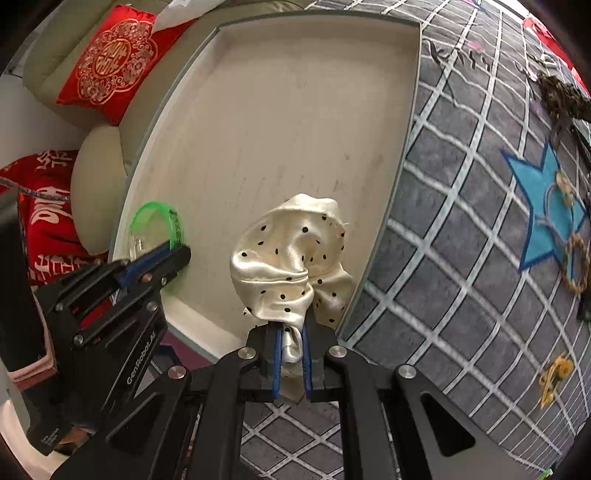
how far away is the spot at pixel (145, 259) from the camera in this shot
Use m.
0.141 metres
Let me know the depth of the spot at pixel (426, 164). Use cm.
11.8 centimetres
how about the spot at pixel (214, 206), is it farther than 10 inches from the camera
No
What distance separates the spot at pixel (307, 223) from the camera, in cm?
10.0 centimetres
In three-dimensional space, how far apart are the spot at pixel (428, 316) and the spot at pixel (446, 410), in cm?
8.1 centimetres
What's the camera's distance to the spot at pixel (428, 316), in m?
0.117 metres
